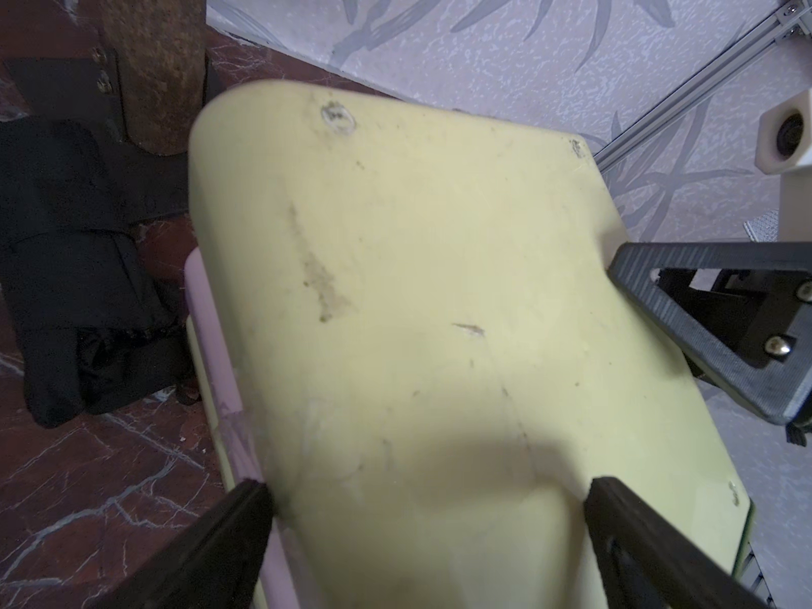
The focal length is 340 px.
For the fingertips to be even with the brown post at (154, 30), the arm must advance 18.9 centimeters.
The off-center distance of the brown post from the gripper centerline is 16.4 centimeters to the left.
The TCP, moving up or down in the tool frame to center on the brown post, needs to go 13.2 centimeters up.
